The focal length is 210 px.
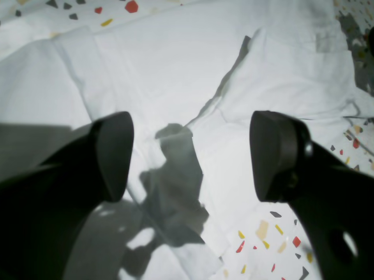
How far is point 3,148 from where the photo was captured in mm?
157

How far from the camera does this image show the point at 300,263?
0.21m

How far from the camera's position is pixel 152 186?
0.18m

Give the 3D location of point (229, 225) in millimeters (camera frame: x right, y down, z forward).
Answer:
(39, 80, 195)

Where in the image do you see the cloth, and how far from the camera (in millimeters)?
(157, 58), 208 millimeters

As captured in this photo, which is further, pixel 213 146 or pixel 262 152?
pixel 213 146

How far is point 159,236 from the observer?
0.569 ft

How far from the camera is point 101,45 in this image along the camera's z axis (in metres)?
0.20

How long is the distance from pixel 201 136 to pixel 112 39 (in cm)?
12.2

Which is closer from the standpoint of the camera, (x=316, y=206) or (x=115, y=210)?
(x=316, y=206)

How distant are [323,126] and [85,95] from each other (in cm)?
27.3

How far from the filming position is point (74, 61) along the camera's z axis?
185mm

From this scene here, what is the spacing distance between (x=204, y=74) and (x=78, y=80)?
11.6cm

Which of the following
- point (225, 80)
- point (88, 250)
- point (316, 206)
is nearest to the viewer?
point (316, 206)

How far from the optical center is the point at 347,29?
32.4 centimetres

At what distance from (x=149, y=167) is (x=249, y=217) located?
10.8cm

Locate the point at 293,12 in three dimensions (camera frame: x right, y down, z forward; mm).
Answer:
(135, -161, 260)

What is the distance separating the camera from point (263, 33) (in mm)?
234
